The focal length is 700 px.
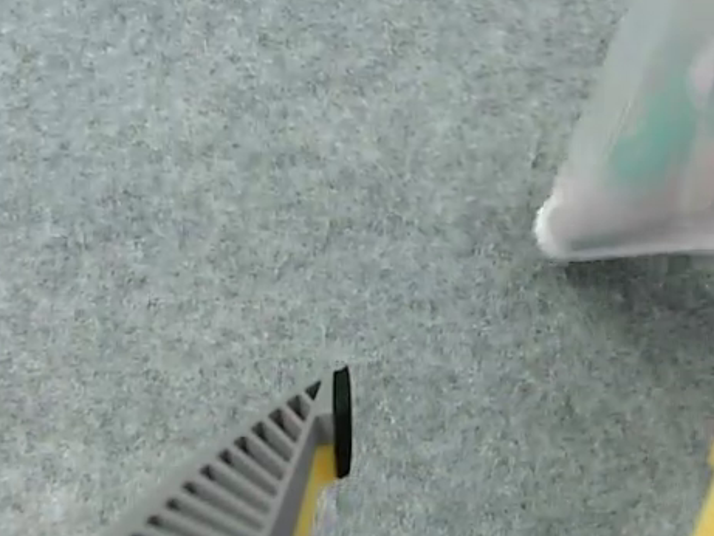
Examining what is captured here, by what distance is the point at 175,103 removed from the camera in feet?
1.009

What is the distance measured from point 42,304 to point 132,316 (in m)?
0.034

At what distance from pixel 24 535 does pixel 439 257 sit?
0.196 metres

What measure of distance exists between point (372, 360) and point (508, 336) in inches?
2.40

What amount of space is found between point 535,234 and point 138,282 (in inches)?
6.71

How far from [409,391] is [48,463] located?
0.143 m

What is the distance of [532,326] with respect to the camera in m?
0.304

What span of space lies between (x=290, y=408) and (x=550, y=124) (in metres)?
0.245

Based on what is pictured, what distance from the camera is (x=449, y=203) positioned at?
1.022ft

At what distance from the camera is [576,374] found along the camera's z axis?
0.302 m

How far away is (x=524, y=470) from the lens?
0.292 meters

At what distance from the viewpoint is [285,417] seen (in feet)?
0.385

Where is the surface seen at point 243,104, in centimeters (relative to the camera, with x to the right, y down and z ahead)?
(-4.9, -7.1, 31.1)

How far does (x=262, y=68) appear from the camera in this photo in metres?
0.315

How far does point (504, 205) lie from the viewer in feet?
1.030

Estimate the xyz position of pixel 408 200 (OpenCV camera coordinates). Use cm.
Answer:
(2.3, -3.0, 30.9)

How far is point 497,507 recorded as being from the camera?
0.288 meters

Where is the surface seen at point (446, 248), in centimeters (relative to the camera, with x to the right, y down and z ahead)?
(4.0, -0.9, 30.7)
